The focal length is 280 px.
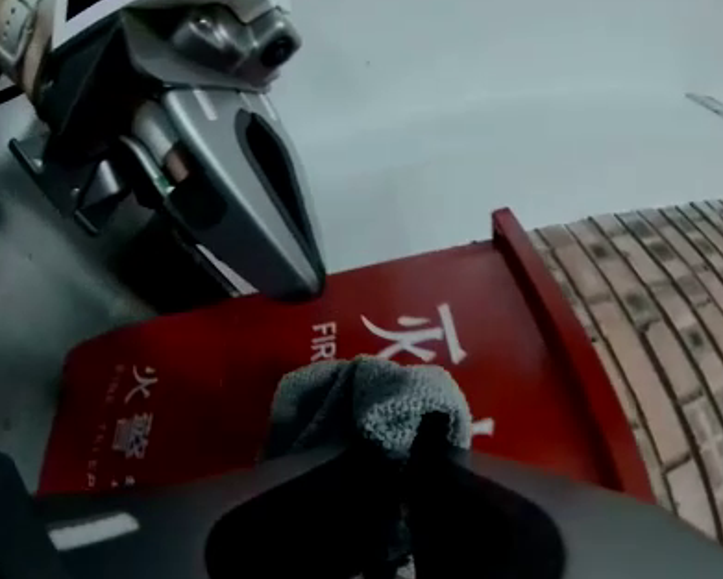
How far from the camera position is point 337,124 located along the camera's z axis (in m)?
0.453

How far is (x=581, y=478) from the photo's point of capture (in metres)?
0.091

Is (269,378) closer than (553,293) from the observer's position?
No

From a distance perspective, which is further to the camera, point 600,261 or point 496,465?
point 600,261

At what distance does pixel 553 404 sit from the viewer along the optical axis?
11.8 centimetres

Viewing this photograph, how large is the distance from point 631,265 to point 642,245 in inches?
2.62

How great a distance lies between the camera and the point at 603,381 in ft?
0.347

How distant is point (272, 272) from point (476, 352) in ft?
0.387

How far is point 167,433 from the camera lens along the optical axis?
182 mm

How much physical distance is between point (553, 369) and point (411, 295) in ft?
0.338

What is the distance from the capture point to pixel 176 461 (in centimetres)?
16.5

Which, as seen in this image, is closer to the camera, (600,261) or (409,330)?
(409,330)

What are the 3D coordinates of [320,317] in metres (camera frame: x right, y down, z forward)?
(-0.030, 0.020, 0.205)

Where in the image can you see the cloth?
(361,406)

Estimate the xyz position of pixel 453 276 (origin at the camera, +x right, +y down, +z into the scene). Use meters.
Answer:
(0.066, -0.010, 0.192)

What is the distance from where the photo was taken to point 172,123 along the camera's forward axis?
0.078 m

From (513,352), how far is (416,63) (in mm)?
478

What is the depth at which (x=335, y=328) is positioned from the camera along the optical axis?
194mm
